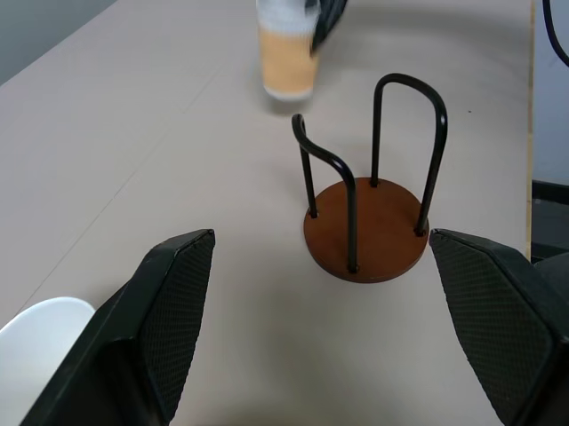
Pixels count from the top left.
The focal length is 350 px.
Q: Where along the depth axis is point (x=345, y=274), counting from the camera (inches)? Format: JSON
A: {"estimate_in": 10.6}
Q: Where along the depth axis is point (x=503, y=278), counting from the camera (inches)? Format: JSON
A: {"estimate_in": 2.7}
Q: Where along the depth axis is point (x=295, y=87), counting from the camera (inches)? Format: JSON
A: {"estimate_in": 14.2}
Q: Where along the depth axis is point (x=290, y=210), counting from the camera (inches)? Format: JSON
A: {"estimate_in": 12.8}
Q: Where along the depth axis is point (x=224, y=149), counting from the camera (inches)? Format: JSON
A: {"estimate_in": 15.6}
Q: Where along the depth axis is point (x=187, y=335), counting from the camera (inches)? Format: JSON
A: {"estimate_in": 3.1}
